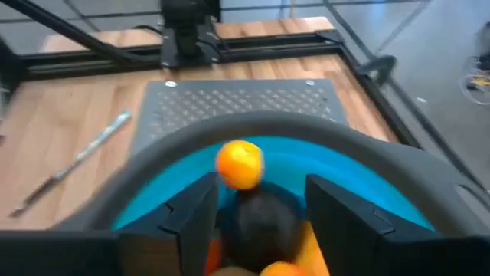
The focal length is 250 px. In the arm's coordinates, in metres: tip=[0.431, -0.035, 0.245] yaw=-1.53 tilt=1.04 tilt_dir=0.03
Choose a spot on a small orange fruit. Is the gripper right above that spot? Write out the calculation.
Small orange fruit: pixel (239, 172)
Where the gripper would land: (261, 217)
Offset right in the picture ~ -0.012 m
Offset up in the picture ~ 0.020 m
Picture right, in the arm's axes = (cos(yaw), sin(yaw)) = (cos(-1.53), sin(-1.53)) = (0.041, -0.999)
Picture up, in the arm's axes = (-sin(yaw), cos(yaw)) = (0.999, 0.041)
Move = offset right * picture right + offset up * picture up = -0.012 * (0.041, -0.999) + 0.020 * (0.999, 0.041) = (0.019, 0.013) m
Goal = tip + move = (0.431, -0.035) + (0.019, 0.013) = (0.450, -0.022) m
Distance to move = sqrt(0.019**2 + 0.013**2) = 0.023 m
Lined up (within 0.02 m)? 0.023 >= 0.02, so no
